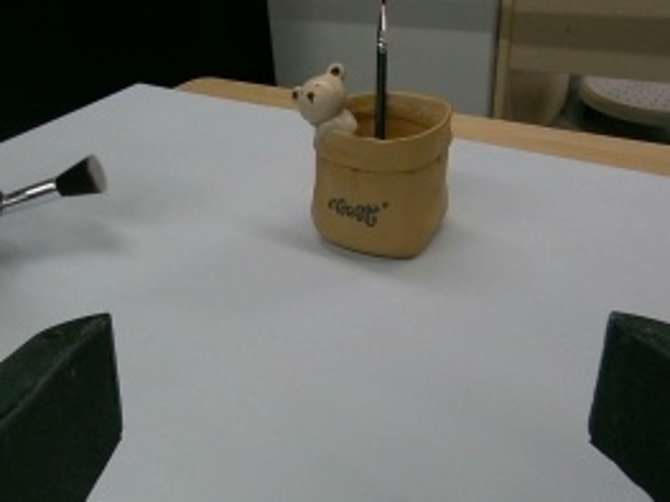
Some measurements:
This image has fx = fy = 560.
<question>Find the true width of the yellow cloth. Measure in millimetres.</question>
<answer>yellow cloth not found</answer>
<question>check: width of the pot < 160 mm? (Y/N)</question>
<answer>Y</answer>
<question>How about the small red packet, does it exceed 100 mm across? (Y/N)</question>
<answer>not in view</answer>
